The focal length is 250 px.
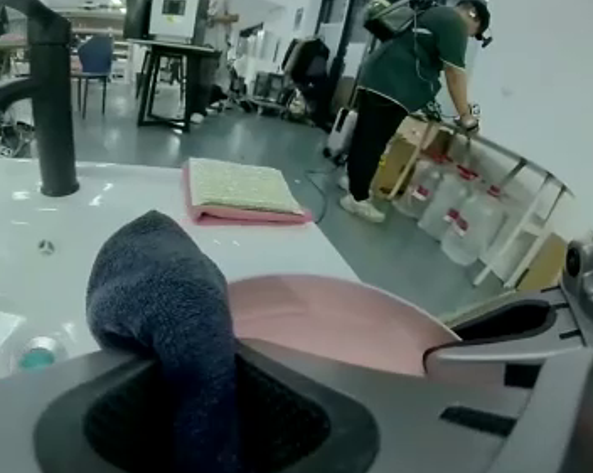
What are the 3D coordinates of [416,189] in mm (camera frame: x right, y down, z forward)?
(990, -360, 2142)

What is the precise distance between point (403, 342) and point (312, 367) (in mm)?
134

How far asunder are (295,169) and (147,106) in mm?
1529

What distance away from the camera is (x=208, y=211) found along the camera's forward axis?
9.60 inches

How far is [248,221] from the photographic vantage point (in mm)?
275

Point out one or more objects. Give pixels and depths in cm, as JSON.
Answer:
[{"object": "round pink plate", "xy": [336, 320], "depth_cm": 18.9}, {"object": "dark blue terry cloth", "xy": [164, 295], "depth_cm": 8.3}]

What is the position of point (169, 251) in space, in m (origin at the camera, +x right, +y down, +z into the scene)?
(-0.051, 0.007, 0.095)

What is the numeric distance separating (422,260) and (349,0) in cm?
406.7

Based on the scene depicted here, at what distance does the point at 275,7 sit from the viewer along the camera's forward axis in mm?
3803

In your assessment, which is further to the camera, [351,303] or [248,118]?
[248,118]

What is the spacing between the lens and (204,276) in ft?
0.311

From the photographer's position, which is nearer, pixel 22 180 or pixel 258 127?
pixel 22 180

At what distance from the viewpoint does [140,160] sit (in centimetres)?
133.9

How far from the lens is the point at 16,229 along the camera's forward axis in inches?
5.28

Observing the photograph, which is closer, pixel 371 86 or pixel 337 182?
pixel 371 86

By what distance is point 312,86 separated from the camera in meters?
3.699

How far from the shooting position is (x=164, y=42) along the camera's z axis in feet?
4.793

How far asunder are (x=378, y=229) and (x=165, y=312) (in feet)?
5.796
